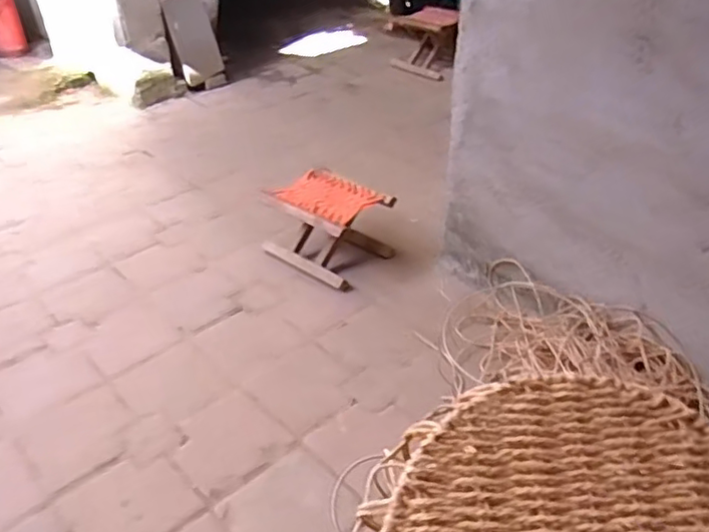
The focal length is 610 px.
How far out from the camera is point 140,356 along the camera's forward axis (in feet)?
4.48

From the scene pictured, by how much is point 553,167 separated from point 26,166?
1919 mm

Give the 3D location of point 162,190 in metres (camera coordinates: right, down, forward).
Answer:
(-0.674, -0.265, 2.125)

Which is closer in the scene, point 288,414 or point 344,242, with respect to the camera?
point 288,414

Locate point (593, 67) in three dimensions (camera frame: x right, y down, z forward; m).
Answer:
(0.435, -0.362, 1.152)

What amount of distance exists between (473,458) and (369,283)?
120.8 centimetres

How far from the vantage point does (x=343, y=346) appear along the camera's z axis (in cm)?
140.6

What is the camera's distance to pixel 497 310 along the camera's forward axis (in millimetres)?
1504

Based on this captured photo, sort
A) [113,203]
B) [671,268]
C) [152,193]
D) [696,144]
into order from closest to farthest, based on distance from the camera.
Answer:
[696,144] < [671,268] < [113,203] < [152,193]

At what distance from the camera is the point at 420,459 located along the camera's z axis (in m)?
0.40

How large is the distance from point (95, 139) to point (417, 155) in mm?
1288

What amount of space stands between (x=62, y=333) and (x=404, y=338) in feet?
2.67

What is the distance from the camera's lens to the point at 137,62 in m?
2.62

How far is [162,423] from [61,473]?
198mm

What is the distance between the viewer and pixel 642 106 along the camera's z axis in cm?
111.5

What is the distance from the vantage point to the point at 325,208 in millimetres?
1547

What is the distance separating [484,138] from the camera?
1387 millimetres

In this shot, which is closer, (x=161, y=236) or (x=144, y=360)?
(x=144, y=360)

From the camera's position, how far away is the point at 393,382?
4.360ft

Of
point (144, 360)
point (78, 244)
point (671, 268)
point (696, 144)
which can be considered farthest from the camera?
point (78, 244)

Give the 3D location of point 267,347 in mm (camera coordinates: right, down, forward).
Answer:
(-196, 183, 1365)

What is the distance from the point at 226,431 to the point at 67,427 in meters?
0.32

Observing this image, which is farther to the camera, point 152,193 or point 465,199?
point 152,193
